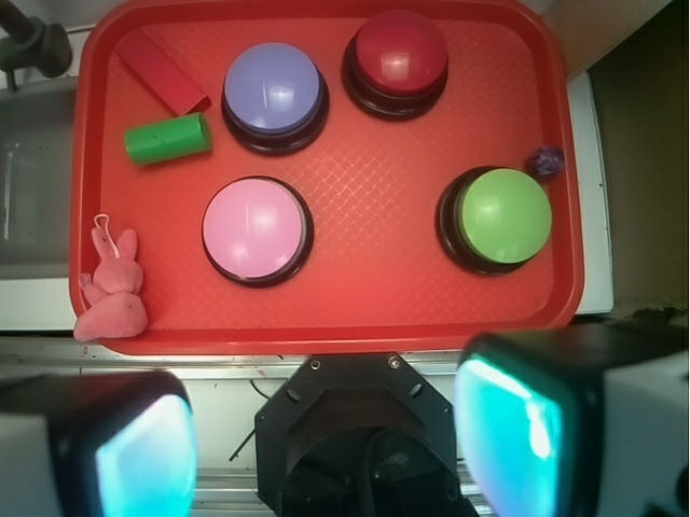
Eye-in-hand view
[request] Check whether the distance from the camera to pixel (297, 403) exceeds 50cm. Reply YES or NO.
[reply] NO
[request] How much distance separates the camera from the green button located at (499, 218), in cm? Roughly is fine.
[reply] 25
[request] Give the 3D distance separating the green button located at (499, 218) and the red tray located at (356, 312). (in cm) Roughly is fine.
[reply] 13
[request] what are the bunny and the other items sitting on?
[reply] a red plastic tray
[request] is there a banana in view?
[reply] no, there isn't
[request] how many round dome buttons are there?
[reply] four
